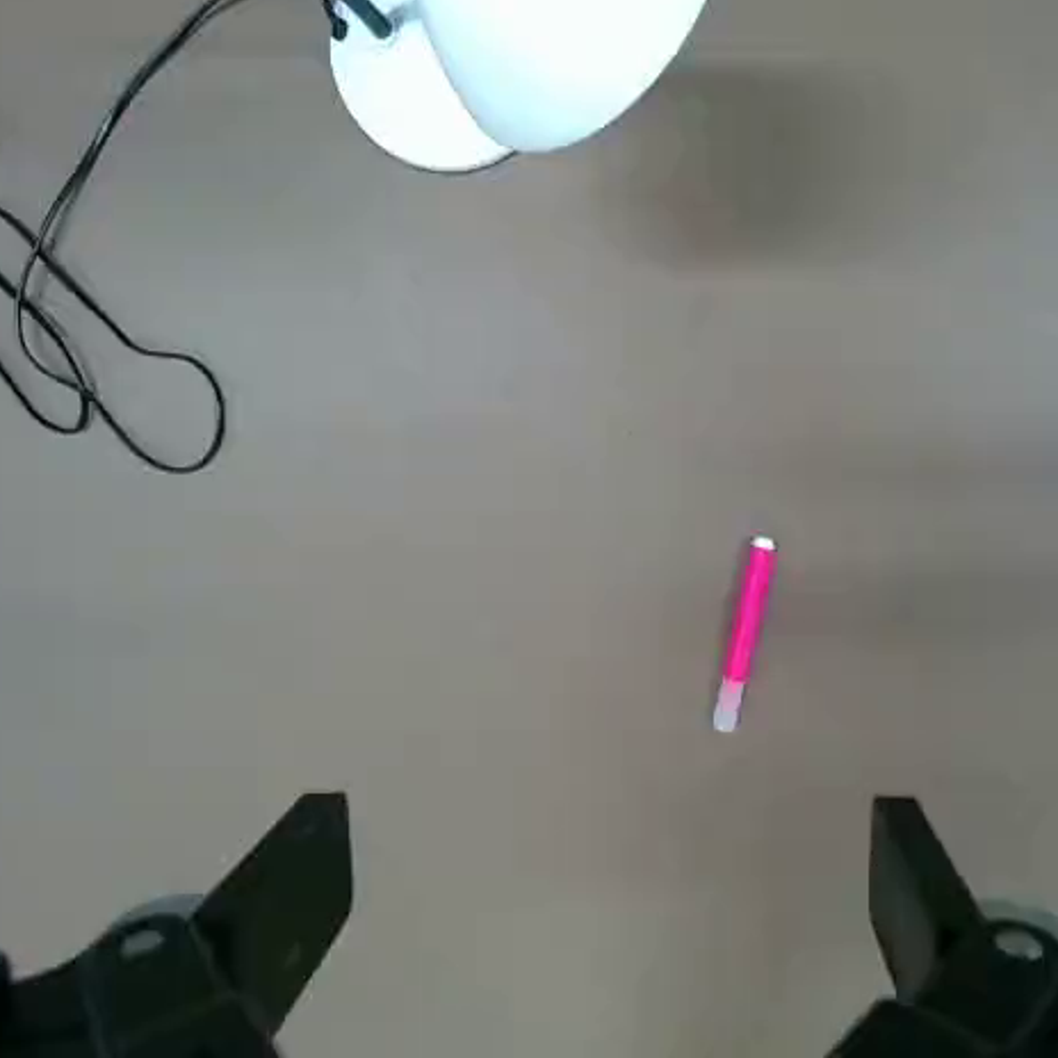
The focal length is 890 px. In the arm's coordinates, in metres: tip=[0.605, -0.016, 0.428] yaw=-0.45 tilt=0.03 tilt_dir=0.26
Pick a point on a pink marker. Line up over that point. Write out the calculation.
Pink marker: at (762, 550)
Going straight down, the gripper lands at: (648, 529)
Gap right in the picture ≈ 0.075 m
Gap up in the picture ≈ -0.013 m
Picture right, in the arm's axes = (cos(yaw), sin(yaw)) = (cos(-0.45), sin(-0.45)) = (0.900, -0.435)
Picture up, in the arm's axes = (-sin(yaw), cos(yaw)) = (0.435, 0.900)
Move = gap right × picture right + gap up × picture up = 0.075 × (0.900, -0.435) + (-0.013) × (0.435, 0.900) = (0.062, -0.044) m
Target = tip + move = (0.605, -0.016) + (0.062, -0.044) = (0.667, -0.060) m
Distance to move = √(0.062² + (-0.044)²) = 0.076 m
Lined up to begin with (within 0.02 m)? 0.076 ≥ 0.02, so no
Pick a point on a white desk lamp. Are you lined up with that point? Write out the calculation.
White desk lamp: at (479, 64)
Going straight down, the gripper lands at: (648, 529)
Gap right in the picture ≈ -0.050 m
Gap up in the picture ≈ 0.185 m
Picture right, in the arm's axes = (cos(yaw), sin(yaw)) = (cos(-0.45), sin(-0.45)) = (0.900, -0.435)
Picture up, in the arm's axes = (-sin(yaw), cos(yaw)) = (0.435, 0.900)
Move = gap right × picture right + gap up × picture up = -0.050 × (0.900, -0.435) + 0.185 × (0.435, 0.900) = (0.035, 0.188) m
Target = tip + move = (0.605, -0.016) + (0.035, 0.188) = (0.640, 0.172) m
Distance to move = √(0.035² + 0.188²) = 0.191 m
Lined up (within 0.02 m)? 0.191 ≥ 0.02, so no
